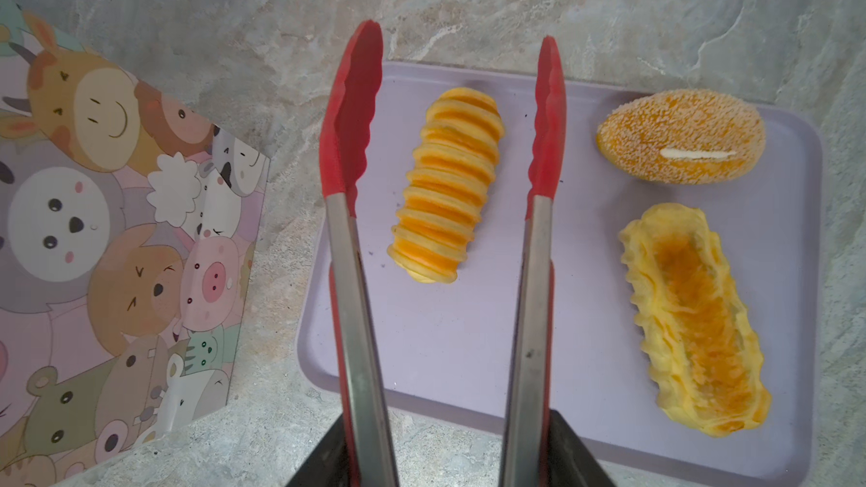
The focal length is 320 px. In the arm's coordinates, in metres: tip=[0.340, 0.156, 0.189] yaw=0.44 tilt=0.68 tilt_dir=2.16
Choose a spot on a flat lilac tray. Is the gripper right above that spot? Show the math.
Flat lilac tray: at (452, 343)
Going straight down, the gripper lands at: (470, 356)
Offset right in the image: about -0.015 m
Offset up in the image: about 0.009 m
Image right, in the arm's axes = (cos(yaw), sin(yaw)) = (cos(0.44), sin(0.44)) = (0.905, 0.426)
Image up, in the arm's axes = (-sin(yaw), cos(yaw)) = (-0.426, 0.905)
Move = offset right * image right + offset up * image up = -0.015 * (0.905, 0.426) + 0.009 * (-0.426, 0.905) = (-0.017, 0.002) m
Target = tip + move = (0.340, 0.156) + (-0.017, 0.002) = (0.323, 0.158) m
Length of the move = sqrt((-0.017)^2 + 0.002^2) = 0.017 m
Lined up (within 0.02 m)? 0.017 < 0.02, so yes
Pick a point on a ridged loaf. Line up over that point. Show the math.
Ridged loaf: at (446, 186)
Going straight down, the gripper lands at: (470, 356)
Offset right in the image: about -0.014 m
Offset up in the image: about 0.117 m
Image right, in the arm's axes = (cos(yaw), sin(yaw)) = (cos(0.44), sin(0.44)) = (0.905, 0.426)
Image up, in the arm's axes = (-sin(yaw), cos(yaw)) = (-0.426, 0.905)
Move = offset right * image right + offset up * image up = -0.014 * (0.905, 0.426) + 0.117 * (-0.426, 0.905) = (-0.063, 0.100) m
Target = tip + move = (0.340, 0.156) + (-0.063, 0.100) = (0.277, 0.256) m
Length of the move = sqrt((-0.063)^2 + 0.100^2) = 0.118 m
Lined up already (within 0.02 m)? 0.118 >= 0.02, so no
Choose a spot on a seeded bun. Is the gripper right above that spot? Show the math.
Seeded bun: at (681, 143)
Going straight down, the gripper lands at: (470, 356)
Offset right in the image: about 0.149 m
Offset up in the image: about 0.135 m
Image right, in the arm's axes = (cos(yaw), sin(yaw)) = (cos(0.44), sin(0.44)) = (0.905, 0.426)
Image up, in the arm's axes = (-sin(yaw), cos(yaw)) = (-0.426, 0.905)
Move = offset right * image right + offset up * image up = 0.149 * (0.905, 0.426) + 0.135 * (-0.426, 0.905) = (0.077, 0.186) m
Target = tip + move = (0.340, 0.156) + (0.077, 0.186) = (0.417, 0.342) m
Length of the move = sqrt(0.077^2 + 0.186^2) = 0.201 m
Lined up (within 0.02 m)? 0.201 >= 0.02, so no
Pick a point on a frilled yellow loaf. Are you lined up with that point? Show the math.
Frilled yellow loaf: at (696, 326)
Going straight down, the gripper lands at: (470, 356)
Offset right in the image: about 0.148 m
Offset up in the image: about 0.022 m
Image right, in the arm's axes = (cos(yaw), sin(yaw)) = (cos(0.44), sin(0.44)) = (0.905, 0.426)
Image up, in the arm's axes = (-sin(yaw), cos(yaw)) = (-0.426, 0.905)
Move = offset right * image right + offset up * image up = 0.148 * (0.905, 0.426) + 0.022 * (-0.426, 0.905) = (0.125, 0.083) m
Target = tip + move = (0.340, 0.156) + (0.125, 0.083) = (0.465, 0.239) m
Length of the move = sqrt(0.125^2 + 0.083^2) = 0.150 m
Lined up (within 0.02 m)? 0.150 >= 0.02, so no
